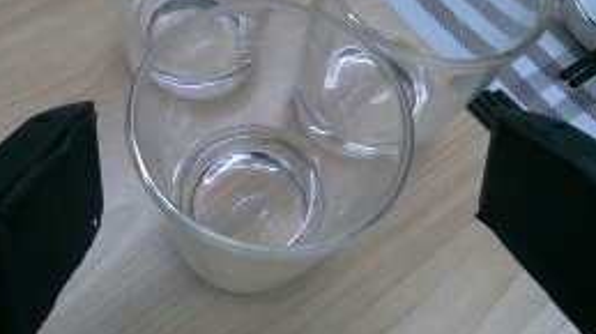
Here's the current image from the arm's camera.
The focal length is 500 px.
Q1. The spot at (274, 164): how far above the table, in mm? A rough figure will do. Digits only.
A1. 0

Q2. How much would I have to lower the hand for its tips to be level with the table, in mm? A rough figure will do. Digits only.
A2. 94

